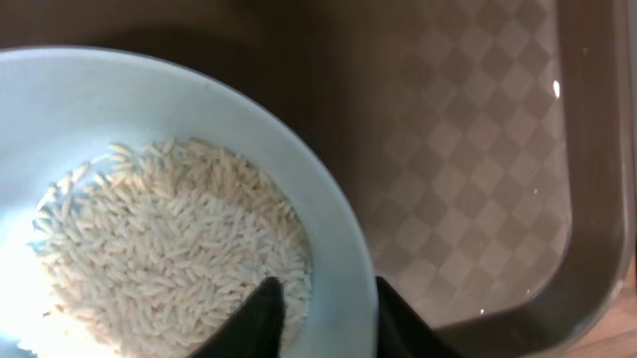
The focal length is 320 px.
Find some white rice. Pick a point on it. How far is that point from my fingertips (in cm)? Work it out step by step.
Where the fingertips would meet: pixel (317, 294), depth: about 9.5 cm
White rice: pixel (169, 244), depth: about 10.4 cm
Forward = object depth - fingertip depth = 10.4 - 9.5 = 0.9 cm
Right of the fingertips: about -4.8 cm
Down from the fingertips: about -1.3 cm
Straight-line distance = sqrt(forward^2 + right^2 + down^2) = sqrt(0.9^2 + (-4.8)^2 + (-1.3)^2) = 5.1 cm
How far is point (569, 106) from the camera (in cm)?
13.4
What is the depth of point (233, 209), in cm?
10.6
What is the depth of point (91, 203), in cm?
10.0
